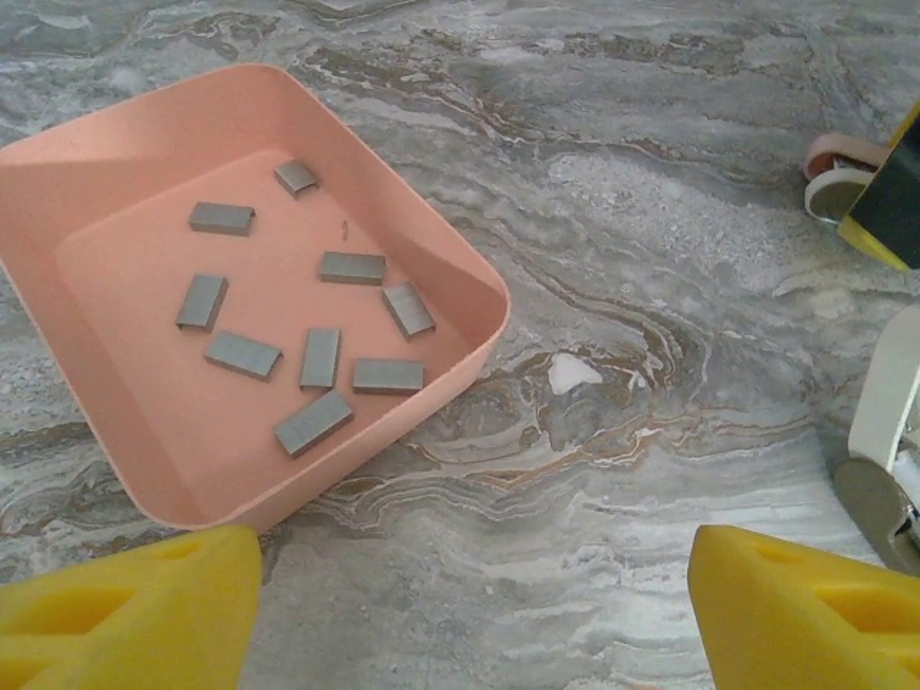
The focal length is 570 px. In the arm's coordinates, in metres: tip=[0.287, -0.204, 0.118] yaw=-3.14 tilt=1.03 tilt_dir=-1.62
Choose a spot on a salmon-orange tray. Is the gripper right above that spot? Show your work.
Salmon-orange tray: pixel (86, 160)
Where the gripper would land: (448, 633)
Offset right in the picture ≈ -0.156 m
Offset up in the picture ≈ 0.169 m
Picture right, in the arm's axes = (cos(yaw), sin(yaw)) = (cos(-3.14), sin(-3.14)) = (-1.000, -0.002)
Picture up, in the arm's axes = (-sin(yaw), cos(yaw)) = (0.002, -1.000)
Move = offset right × picture right + offset up × picture up = -0.156 × (-1.000, -0.002) + 0.169 × (0.002, -1.000) = (0.156, -0.169) m
New position = tip + move = (0.287, -0.204) + (0.156, -0.169) = (0.443, -0.373) m
Distance to move = √(0.156² + (-0.169)²) = 0.230 m
Lined up (within 0.02 m)? 0.230 ≥ 0.02, so no
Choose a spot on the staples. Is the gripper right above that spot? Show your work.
Staples: pixel (319, 357)
Where the gripper would land: (448, 633)
Offset right in the picture ≈ -0.052 m
Offset up in the picture ≈ 0.094 m
Picture right, in the arm's axes = (cos(yaw), sin(yaw)) = (cos(-3.14), sin(-3.14)) = (-1.000, -0.002)
Picture up, in the arm's axes = (-sin(yaw), cos(yaw)) = (0.002, -1.000)
Move = offset right × picture right + offset up × picture up = -0.052 × (-1.000, -0.002) + 0.094 × (0.002, -1.000) = (0.052, -0.094) m
New position = tip + move = (0.287, -0.204) + (0.052, -0.094) = (0.339, -0.298) m
Distance to move = √(0.052² + (-0.094)²) = 0.107 m
Lined up (within 0.02 m)? 0.107 ≥ 0.02, so no
